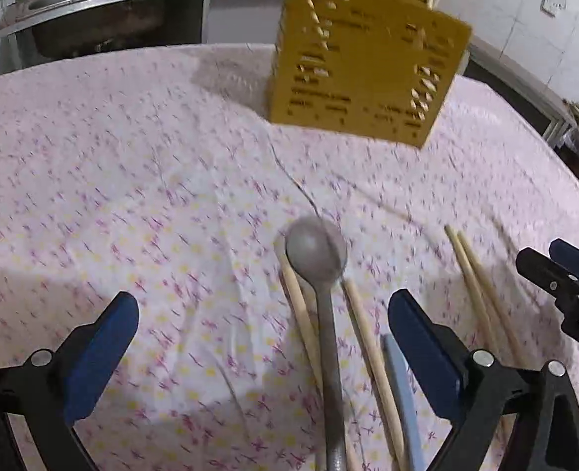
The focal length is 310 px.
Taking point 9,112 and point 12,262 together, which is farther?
point 9,112

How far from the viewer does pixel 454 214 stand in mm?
220

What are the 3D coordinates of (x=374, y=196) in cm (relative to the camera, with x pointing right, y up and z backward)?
(6.0, 2.6, -21.0)

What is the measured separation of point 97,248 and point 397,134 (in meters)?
0.252

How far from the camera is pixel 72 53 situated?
588mm

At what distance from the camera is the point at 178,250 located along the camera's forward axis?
0.155 meters

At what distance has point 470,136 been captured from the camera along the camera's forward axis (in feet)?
1.027

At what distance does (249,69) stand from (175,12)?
0.729 metres

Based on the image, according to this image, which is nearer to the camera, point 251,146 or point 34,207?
point 34,207

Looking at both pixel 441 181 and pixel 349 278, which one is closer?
pixel 349 278

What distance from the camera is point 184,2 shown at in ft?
2.309

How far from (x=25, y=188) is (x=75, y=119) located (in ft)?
0.267

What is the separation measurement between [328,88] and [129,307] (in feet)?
0.679

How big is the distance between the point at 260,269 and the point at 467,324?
13.3 cm

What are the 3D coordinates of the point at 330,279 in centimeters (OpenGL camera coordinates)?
(2.2, -2.4, -16.1)

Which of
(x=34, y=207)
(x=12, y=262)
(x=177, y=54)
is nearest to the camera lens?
(x=12, y=262)

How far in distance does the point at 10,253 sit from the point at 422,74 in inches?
12.63

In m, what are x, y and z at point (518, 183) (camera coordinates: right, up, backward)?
(0.267, 0.052, -0.279)

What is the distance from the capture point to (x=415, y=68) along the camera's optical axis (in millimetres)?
206

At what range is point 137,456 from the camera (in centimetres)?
9.2

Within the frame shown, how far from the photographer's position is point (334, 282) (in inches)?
6.45

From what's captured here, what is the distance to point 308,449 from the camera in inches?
4.36

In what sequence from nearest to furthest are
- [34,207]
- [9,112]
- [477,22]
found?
[34,207]
[9,112]
[477,22]
